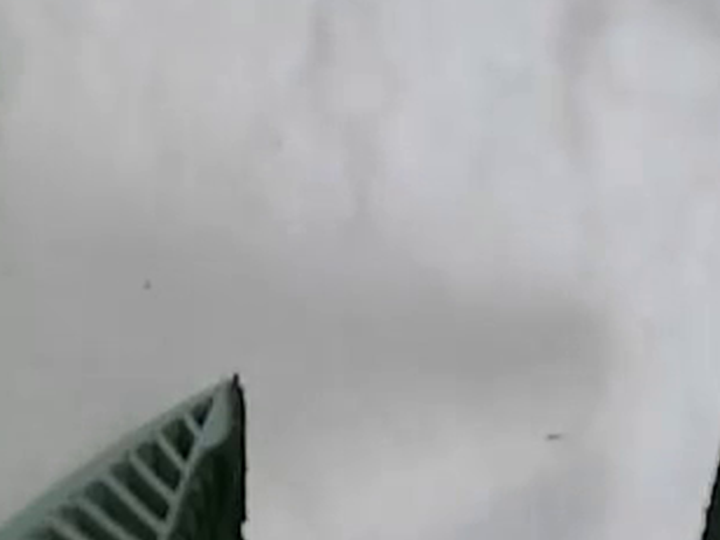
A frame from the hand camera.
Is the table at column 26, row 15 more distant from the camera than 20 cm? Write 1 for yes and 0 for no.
0
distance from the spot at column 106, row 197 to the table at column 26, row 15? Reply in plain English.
As the crow flies, the spot at column 106, row 197 to the table at column 26, row 15 is 2.5 cm.
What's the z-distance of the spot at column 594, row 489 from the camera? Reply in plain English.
The spot at column 594, row 489 appears at a camera distance of 13.7 cm.
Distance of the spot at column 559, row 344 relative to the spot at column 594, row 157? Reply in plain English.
The spot at column 594, row 157 and the spot at column 559, row 344 sit about 2.3 cm from each other.
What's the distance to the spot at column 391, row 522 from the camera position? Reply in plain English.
From the viewpoint of this photo, the spot at column 391, row 522 is 13.9 cm away.
